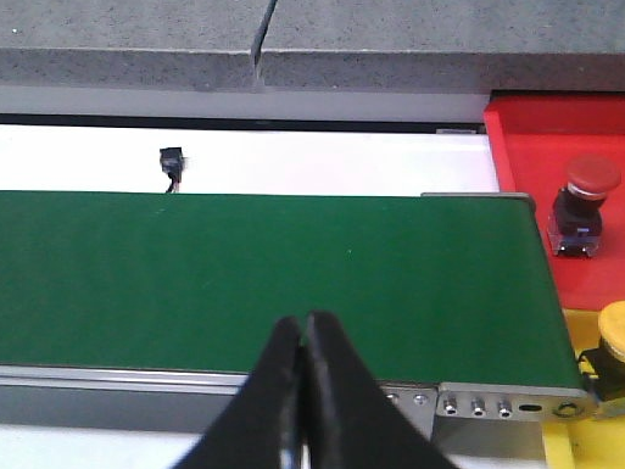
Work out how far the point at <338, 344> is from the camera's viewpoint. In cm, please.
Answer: about 10.0 centimetres
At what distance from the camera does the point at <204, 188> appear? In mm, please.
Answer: about 554 millimetres
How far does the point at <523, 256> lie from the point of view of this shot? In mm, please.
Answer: about 391 millimetres
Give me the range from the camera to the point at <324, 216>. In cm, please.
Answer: about 42.1 centimetres
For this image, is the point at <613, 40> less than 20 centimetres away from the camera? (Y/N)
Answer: N
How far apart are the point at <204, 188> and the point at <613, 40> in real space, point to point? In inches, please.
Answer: about 15.2 inches
